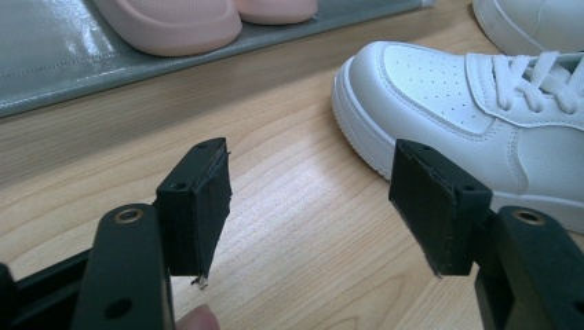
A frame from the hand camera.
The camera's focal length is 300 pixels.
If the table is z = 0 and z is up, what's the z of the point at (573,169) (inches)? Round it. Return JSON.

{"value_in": 2}

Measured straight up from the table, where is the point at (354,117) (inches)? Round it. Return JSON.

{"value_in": 1}

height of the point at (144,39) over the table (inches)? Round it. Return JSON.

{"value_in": 1}

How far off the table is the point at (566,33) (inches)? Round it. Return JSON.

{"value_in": 2}

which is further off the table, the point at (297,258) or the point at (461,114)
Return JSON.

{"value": "point at (461,114)"}

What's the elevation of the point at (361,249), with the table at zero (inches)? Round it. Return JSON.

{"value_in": 0}

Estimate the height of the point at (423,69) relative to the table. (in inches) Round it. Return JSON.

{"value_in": 2}

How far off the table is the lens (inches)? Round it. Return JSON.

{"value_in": 6}

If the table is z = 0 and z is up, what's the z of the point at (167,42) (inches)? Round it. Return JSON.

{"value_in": 1}

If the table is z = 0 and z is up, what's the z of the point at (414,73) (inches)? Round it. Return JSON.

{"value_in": 2}

